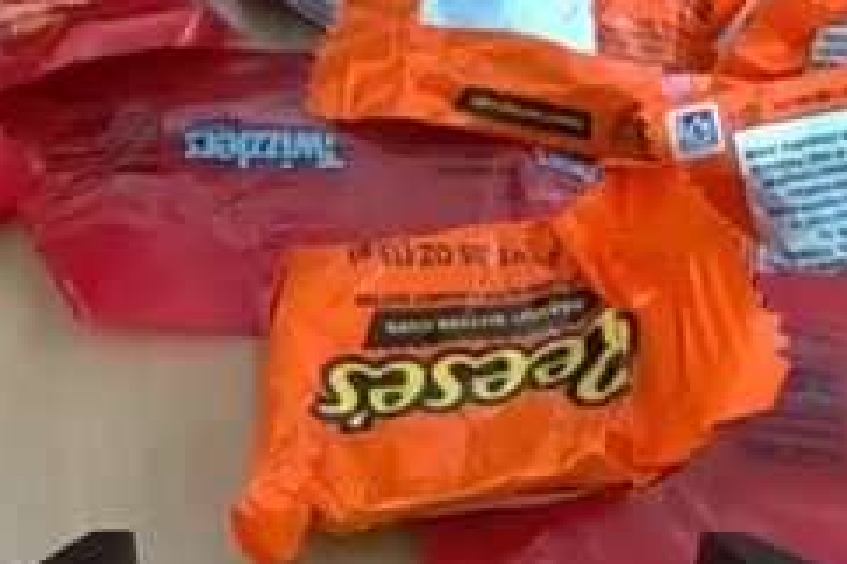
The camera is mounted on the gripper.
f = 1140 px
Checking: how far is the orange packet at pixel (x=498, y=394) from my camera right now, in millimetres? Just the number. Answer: 151
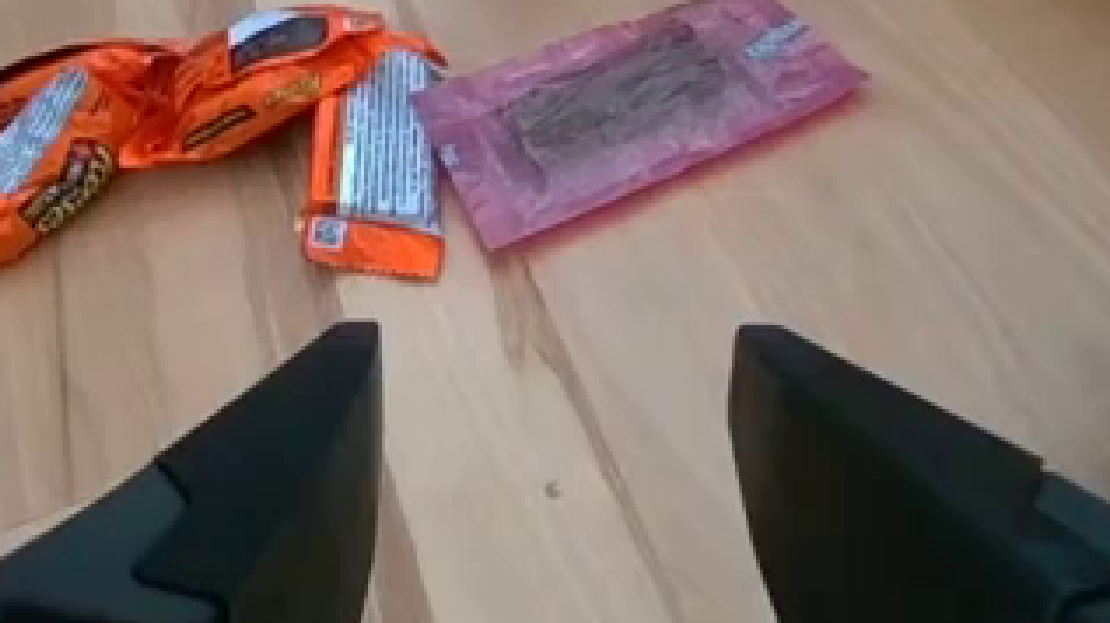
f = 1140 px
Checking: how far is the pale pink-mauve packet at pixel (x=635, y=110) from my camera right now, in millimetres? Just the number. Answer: 312
